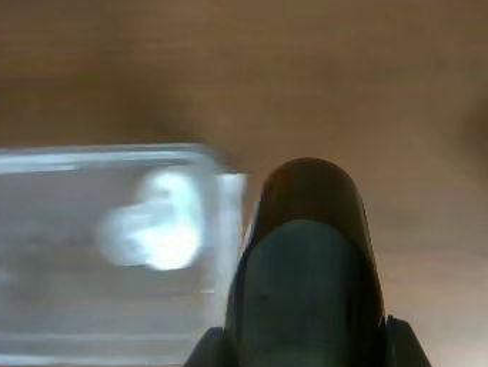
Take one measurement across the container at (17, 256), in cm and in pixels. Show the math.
Actual size ≈ 18.4 cm
Edges: (33, 150), (35, 363)
Size in the image = √((35 - 33)² + (363 - 150)²) = 213 px
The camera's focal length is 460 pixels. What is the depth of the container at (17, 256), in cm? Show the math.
Depth = focal length × actual size / size in the image = 460 × 18.4 / 213 = 39.7 cm
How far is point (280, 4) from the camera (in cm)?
35.8
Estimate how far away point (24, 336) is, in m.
0.40
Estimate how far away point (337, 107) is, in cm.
35.7
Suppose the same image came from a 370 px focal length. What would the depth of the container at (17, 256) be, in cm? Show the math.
Depth = focal length × actual size / size in the image = 370 × 18.4 / 213 = 32.0 cm
